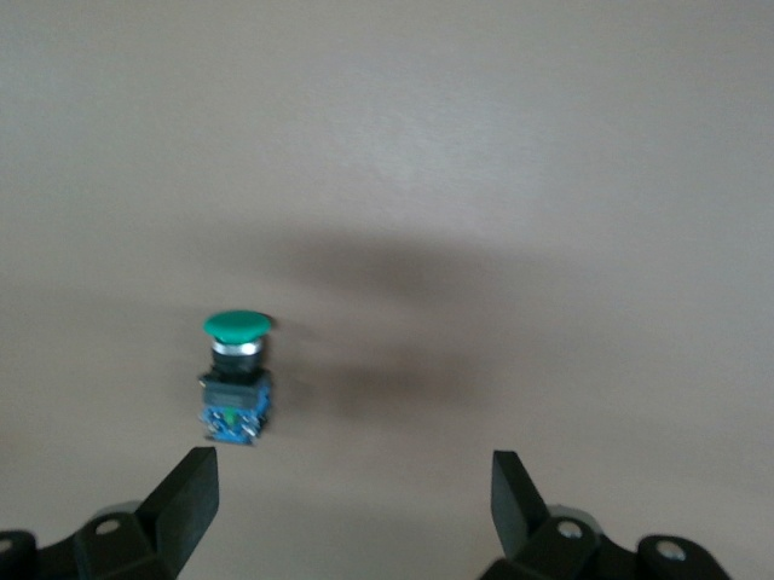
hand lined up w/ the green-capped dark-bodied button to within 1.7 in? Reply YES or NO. NO
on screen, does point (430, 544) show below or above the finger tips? below
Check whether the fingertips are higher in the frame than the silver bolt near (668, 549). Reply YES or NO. YES
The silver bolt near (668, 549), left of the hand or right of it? right
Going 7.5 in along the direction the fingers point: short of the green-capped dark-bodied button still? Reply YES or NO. NO
